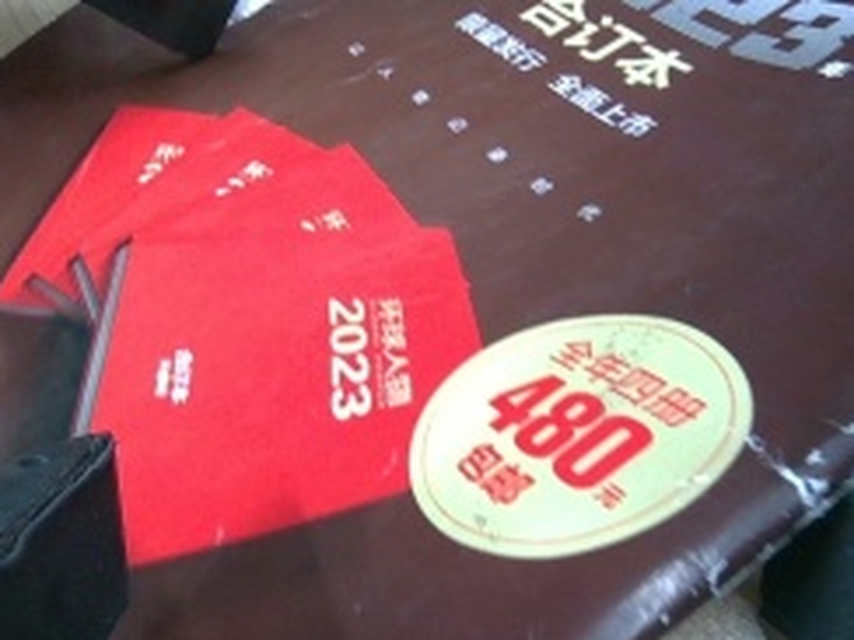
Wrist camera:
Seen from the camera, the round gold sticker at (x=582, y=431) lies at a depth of 9.2 cm.
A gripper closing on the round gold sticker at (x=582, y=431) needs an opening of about 4.2 cm.
